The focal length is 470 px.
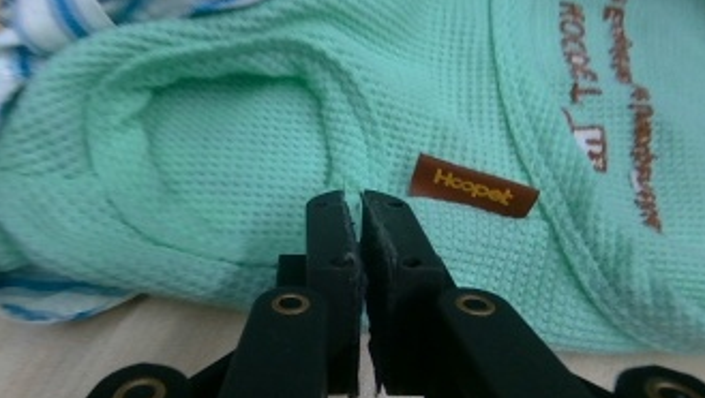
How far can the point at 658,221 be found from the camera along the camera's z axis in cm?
13.4

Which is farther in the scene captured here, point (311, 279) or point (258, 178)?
point (258, 178)

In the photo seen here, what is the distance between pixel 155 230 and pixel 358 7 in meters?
0.07

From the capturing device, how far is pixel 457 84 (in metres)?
0.13

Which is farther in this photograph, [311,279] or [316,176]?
[316,176]

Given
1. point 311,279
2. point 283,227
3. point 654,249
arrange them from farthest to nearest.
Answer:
point 654,249
point 283,227
point 311,279

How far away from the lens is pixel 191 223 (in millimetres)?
97

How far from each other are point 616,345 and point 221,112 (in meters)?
0.11

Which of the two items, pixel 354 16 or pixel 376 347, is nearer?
pixel 376 347

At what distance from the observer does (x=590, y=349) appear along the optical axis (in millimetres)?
111

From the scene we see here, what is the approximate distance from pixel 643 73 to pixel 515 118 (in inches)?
2.66

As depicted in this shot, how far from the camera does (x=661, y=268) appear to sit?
0.394 ft

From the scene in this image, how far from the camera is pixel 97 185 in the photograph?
3.65 inches

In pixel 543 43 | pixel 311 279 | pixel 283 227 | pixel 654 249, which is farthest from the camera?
pixel 543 43

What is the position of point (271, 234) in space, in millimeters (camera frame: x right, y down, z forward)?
(-18, 8, 100)

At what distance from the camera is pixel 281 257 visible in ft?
0.28

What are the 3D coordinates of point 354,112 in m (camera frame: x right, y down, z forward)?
(0.000, -0.021, 0.112)

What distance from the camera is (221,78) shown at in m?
0.11

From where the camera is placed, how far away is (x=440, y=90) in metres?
0.13

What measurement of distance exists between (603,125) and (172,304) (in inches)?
5.09

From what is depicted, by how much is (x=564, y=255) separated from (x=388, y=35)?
70mm

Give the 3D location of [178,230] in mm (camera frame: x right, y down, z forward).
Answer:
(-37, 7, 95)

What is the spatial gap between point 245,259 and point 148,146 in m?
0.03
